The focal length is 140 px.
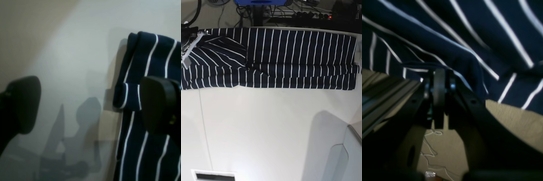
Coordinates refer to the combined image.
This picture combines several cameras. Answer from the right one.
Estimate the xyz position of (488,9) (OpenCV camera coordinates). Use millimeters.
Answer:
(37, -84, 145)

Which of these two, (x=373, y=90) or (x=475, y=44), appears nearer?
(x=475, y=44)

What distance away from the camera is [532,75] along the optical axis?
0.169m

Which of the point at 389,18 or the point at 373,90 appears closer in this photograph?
the point at 389,18

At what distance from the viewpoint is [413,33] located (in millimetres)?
168

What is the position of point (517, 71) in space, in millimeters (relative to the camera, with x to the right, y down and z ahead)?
(77, -23, 171)

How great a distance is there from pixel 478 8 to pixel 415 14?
7.2cm

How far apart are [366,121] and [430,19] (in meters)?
0.193

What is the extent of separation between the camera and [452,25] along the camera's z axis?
0.524 ft

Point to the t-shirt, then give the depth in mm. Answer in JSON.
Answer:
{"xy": [483, 33], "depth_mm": 156}

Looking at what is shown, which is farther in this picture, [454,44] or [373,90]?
[373,90]

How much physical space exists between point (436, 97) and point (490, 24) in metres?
0.107

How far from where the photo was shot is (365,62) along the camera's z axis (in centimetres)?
20.7

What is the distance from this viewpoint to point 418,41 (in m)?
0.173

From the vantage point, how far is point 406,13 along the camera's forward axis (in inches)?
6.33

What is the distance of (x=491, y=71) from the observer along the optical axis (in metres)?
0.176

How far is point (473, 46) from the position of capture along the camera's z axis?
0.167 metres

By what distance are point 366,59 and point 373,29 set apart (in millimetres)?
49
